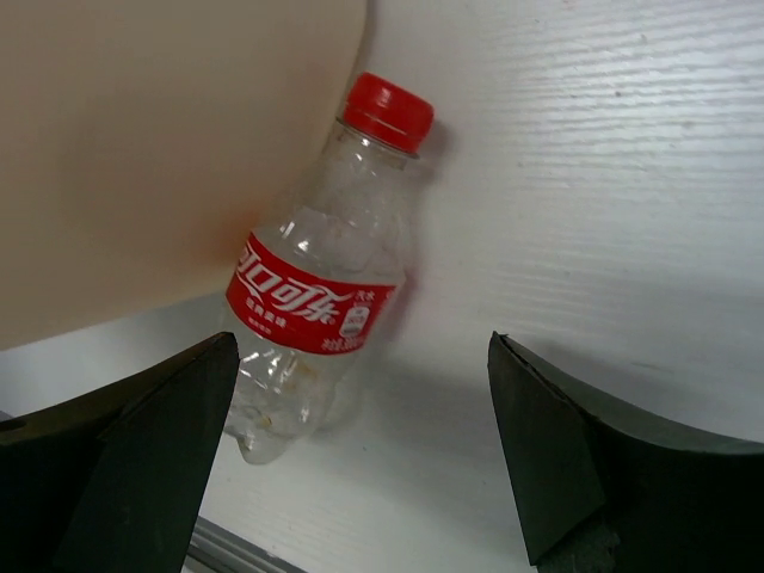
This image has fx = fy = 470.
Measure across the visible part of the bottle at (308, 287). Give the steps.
Physical size ≈ 14.9 cm
Edge pixels: (226, 431), (419, 97)
Size in pixels = √((419 − 226)² + (431 − 97)²) = 386 px
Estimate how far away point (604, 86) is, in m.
0.152
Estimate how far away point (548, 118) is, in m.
0.162
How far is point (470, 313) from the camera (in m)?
0.187
